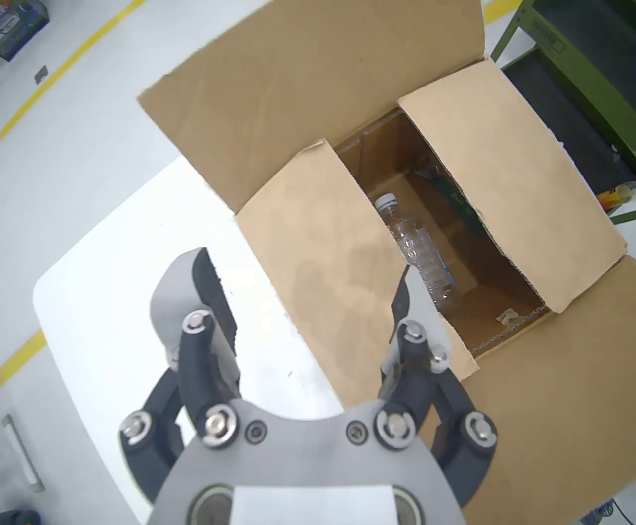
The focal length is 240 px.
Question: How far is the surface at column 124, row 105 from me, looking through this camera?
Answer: 47.2 in.

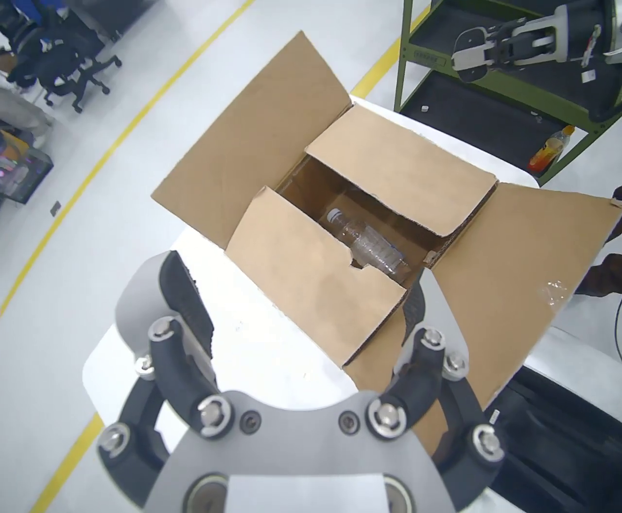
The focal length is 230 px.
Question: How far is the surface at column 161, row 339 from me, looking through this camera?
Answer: 3.0 in.

